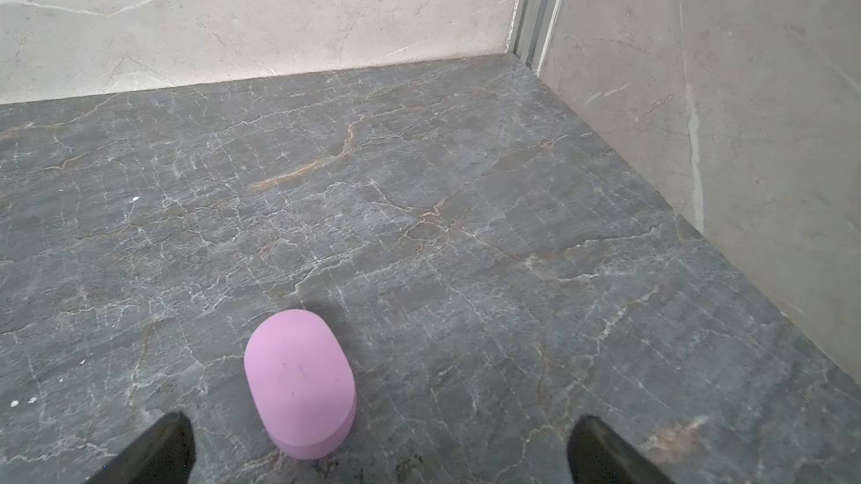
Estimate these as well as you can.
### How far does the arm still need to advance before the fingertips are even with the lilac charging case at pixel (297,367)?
2.4 in

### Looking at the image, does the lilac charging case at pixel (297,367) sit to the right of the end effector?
no

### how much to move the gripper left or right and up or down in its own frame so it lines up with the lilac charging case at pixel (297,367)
1.4 in left; 1.7 in down

